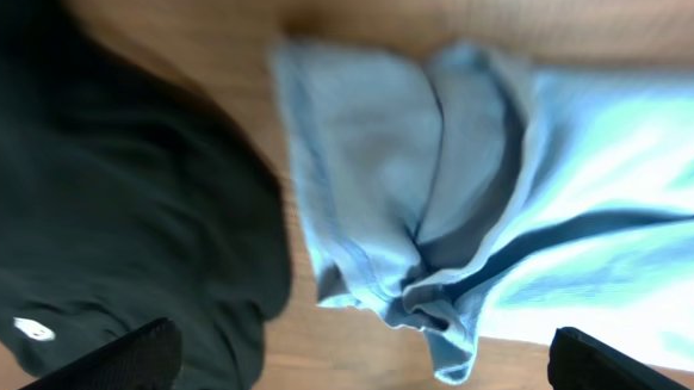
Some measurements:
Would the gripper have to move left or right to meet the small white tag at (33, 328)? left
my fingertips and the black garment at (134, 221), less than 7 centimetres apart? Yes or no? No.
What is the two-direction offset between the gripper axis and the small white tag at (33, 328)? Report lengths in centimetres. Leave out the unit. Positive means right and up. -22.8, -12.1
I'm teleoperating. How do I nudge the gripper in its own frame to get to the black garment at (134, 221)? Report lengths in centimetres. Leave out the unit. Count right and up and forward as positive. -11.7, -2.1, 10.0
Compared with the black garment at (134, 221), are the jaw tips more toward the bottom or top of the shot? Bottom.
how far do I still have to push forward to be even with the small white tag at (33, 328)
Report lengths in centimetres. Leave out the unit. 12.7
